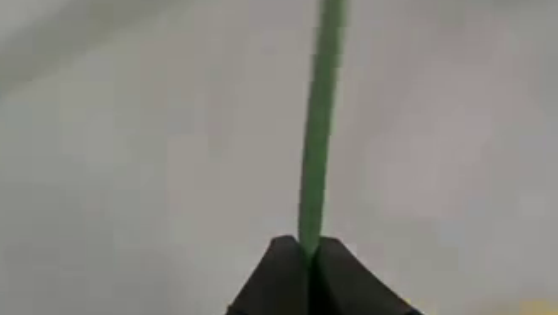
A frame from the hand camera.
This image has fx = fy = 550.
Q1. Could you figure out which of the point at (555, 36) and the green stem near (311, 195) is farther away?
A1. point at (555, 36)

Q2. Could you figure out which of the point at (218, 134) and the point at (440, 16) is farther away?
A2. point at (440, 16)

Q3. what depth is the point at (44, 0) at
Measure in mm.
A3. 246

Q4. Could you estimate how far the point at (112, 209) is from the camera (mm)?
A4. 215

